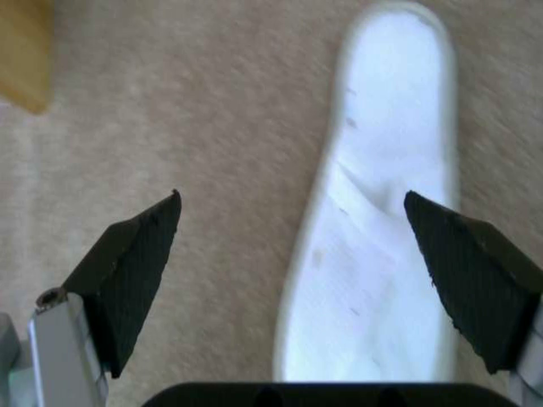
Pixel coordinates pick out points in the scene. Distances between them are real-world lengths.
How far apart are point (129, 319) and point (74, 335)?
0.066 ft

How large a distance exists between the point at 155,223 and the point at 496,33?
266 millimetres

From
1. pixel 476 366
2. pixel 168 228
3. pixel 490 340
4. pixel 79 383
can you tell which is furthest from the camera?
pixel 476 366

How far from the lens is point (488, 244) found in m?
0.08

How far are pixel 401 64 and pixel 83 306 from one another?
234mm

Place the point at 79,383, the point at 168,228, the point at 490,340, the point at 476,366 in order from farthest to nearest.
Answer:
the point at 476,366, the point at 168,228, the point at 490,340, the point at 79,383

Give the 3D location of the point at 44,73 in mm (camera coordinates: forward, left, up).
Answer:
(294, 247, 106)

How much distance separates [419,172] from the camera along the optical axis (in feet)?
0.66

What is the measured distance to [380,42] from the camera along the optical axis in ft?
0.74

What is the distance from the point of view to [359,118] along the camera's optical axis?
216mm

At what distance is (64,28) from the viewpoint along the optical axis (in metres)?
0.32

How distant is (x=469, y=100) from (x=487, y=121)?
1.7 cm

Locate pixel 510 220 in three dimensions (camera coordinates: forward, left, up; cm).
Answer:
(18.4, -16.1, -0.9)

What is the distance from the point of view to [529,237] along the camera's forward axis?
179 millimetres

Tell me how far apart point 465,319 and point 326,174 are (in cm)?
13.2

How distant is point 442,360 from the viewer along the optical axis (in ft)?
0.57

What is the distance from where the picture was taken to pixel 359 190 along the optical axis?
20.4cm

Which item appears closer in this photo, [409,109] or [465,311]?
[465,311]

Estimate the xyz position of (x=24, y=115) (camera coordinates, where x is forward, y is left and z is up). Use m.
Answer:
(0.298, 0.273, 0.073)

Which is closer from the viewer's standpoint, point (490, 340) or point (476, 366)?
point (490, 340)

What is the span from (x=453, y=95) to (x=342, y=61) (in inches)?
3.46

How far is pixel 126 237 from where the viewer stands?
0.286 feet

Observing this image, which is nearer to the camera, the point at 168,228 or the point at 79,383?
the point at 79,383
